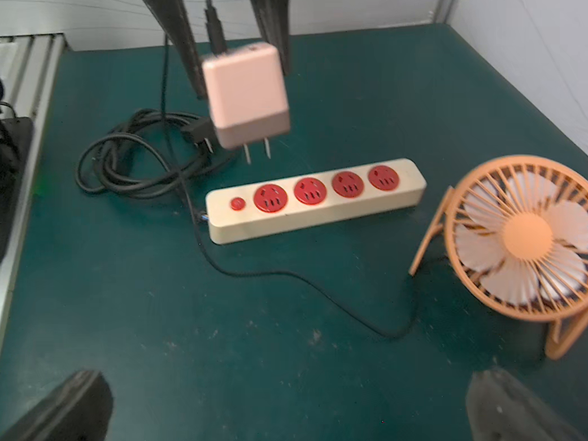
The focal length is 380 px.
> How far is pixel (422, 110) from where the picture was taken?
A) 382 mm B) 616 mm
B
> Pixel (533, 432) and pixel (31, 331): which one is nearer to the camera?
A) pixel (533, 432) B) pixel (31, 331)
A
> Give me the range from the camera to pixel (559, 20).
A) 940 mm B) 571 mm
B
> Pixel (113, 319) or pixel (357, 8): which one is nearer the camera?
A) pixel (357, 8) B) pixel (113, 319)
B
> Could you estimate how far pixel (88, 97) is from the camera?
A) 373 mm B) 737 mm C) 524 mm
C
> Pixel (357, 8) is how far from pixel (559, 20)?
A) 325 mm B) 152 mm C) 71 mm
A
